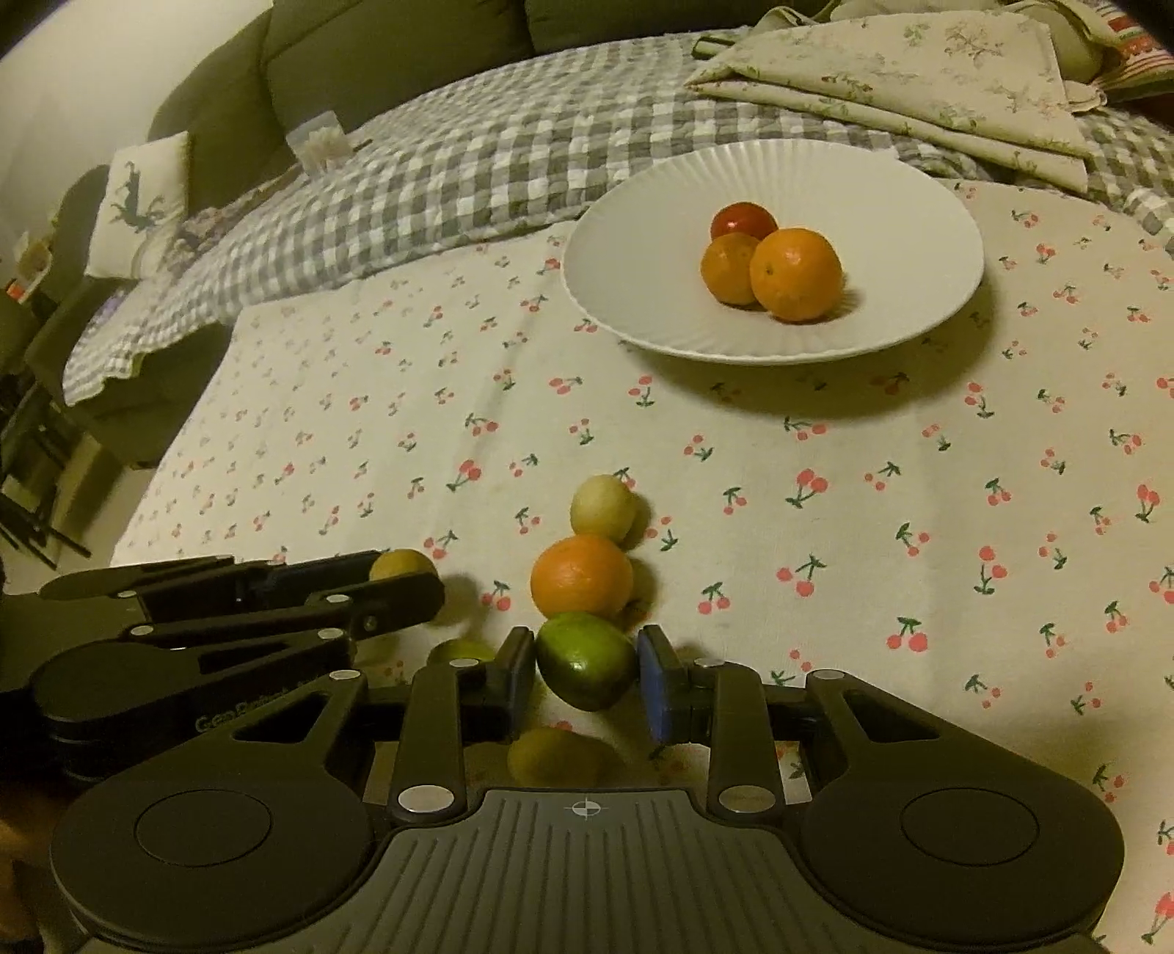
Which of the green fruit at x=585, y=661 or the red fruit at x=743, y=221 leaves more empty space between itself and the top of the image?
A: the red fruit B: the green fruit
B
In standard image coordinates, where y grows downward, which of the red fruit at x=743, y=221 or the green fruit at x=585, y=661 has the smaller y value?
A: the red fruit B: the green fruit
A
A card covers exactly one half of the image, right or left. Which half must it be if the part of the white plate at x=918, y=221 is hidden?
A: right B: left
A
